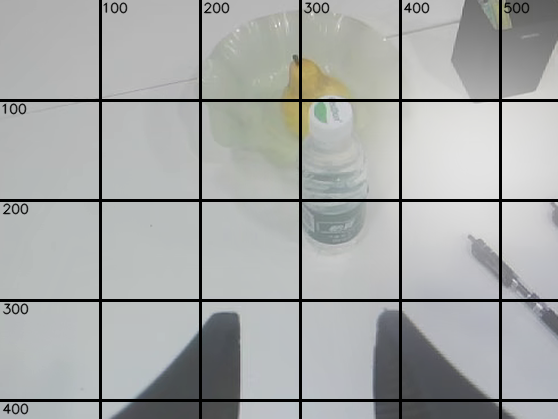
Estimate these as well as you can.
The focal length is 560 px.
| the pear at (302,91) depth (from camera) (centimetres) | 55.0 |
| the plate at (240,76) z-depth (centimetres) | 62.9 |
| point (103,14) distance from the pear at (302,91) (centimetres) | 34.8 |
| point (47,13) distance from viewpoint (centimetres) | 75.3 |
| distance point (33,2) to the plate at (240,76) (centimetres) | 34.3 |
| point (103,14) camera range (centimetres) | 74.4 |
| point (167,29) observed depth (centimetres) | 71.7 |
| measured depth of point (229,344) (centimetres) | 10.2 |
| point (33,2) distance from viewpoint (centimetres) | 76.7 |
